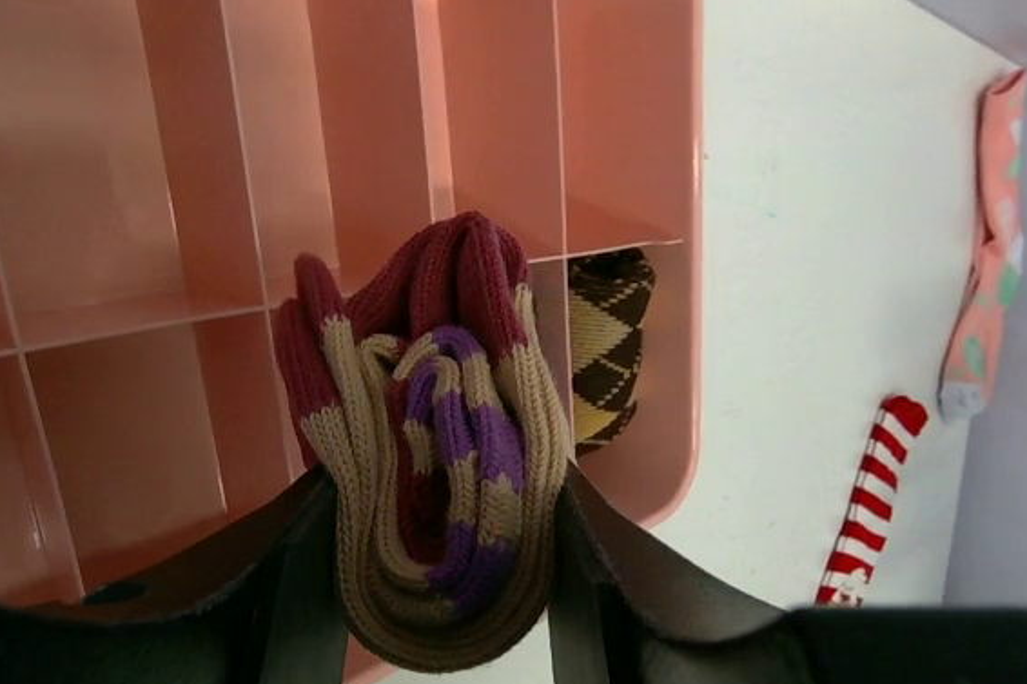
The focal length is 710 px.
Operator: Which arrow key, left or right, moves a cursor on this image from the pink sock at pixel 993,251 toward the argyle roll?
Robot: left
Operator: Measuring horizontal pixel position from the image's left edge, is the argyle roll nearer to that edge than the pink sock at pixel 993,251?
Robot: yes
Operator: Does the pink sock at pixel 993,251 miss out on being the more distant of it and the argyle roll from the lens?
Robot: no
